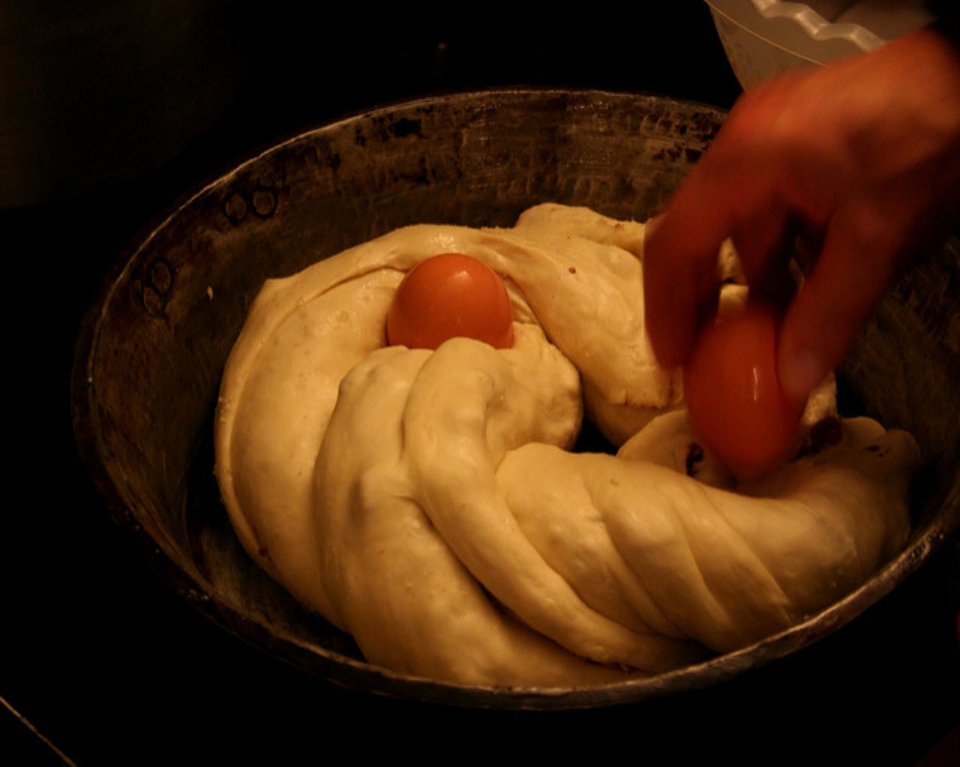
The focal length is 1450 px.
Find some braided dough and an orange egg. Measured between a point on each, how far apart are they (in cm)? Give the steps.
Braided dough: pixel (509, 487), depth ≈ 50.7 cm
Orange egg: pixel (741, 394), depth ≈ 48.4 cm
Gap in the image plane ≈ 8.4 cm
Depth gap = 50.7 − 48.4 = 2.3 cm
Straight-line distance = √(gap in the image plane² + depth gap²) = √(8.4² + 2.3²) = 8.7 cm
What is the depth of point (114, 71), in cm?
61.4
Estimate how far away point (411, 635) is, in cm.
48.5
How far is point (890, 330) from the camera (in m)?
0.600
